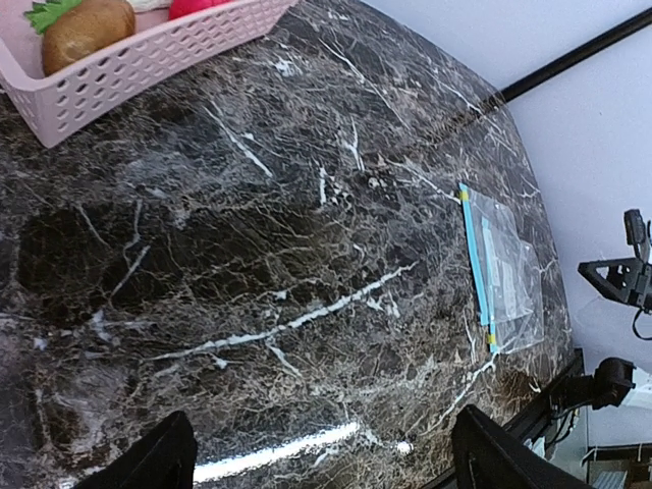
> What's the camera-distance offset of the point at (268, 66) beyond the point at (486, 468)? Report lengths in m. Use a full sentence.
The depth of the point at (268, 66) exceeds that of the point at (486, 468) by 0.261 m.
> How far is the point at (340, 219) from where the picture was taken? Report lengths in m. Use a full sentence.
Measured from the camera, the point at (340, 219) is 0.326 m away.
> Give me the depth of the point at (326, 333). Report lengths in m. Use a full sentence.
The point at (326, 333) lies at roughly 0.282 m from the camera.
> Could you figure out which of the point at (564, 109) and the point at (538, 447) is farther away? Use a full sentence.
Of the point at (564, 109) and the point at (538, 447), the one sitting further away is the point at (564, 109).
